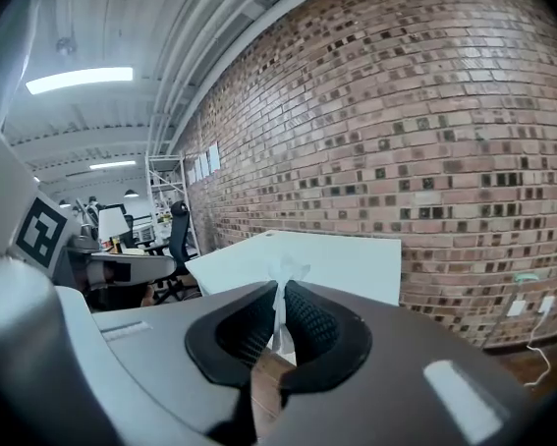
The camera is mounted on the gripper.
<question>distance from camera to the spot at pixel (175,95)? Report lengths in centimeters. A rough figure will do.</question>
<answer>136</answer>
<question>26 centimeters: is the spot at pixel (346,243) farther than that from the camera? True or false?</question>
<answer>True</answer>
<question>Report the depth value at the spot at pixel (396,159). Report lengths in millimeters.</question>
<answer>473</answer>
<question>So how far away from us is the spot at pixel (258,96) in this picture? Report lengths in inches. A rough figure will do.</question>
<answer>33</answer>
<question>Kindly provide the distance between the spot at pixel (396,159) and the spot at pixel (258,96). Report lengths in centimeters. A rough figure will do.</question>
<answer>99</answer>
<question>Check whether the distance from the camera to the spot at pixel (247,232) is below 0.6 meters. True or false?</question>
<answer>False</answer>
